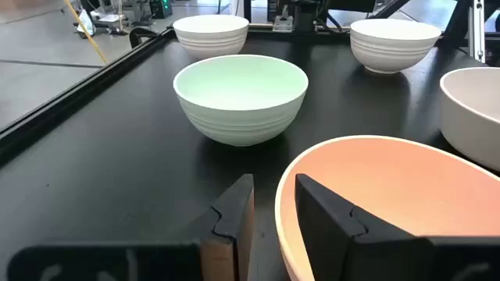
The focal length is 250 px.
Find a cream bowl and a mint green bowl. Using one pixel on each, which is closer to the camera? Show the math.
Cream bowl: pixel (391, 42), depth: about 40.9 cm
Mint green bowl: pixel (240, 90), depth: about 35.6 cm
Comparison: 35.6 < 40.9
Closer: mint green bowl
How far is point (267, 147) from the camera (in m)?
0.31
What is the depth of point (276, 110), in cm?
24.4
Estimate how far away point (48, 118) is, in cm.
35.2
